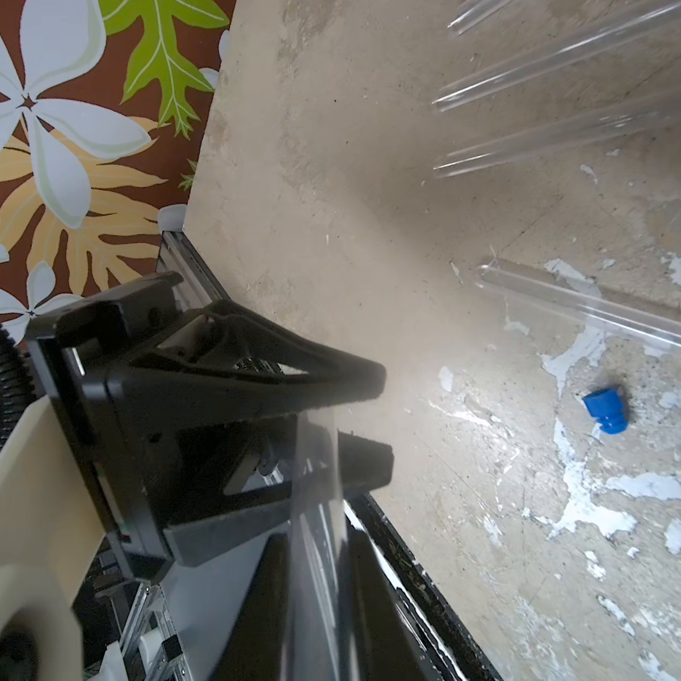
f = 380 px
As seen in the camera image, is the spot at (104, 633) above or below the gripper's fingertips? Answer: The spot at (104, 633) appears below the gripper's fingertips in the camera image.
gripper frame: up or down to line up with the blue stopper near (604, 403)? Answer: Move the gripper down.
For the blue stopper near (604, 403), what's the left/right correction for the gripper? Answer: Best guess: 0.153 m to the right.
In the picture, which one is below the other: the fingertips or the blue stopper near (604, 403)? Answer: The fingertips appear below the blue stopper near (604, 403) in the picture.
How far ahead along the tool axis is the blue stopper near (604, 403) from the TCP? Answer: Something like 0.106 m.
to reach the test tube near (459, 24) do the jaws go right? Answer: Yes
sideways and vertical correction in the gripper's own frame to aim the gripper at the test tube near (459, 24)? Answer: Move the gripper 0.098 m to the right and 0.151 m up.
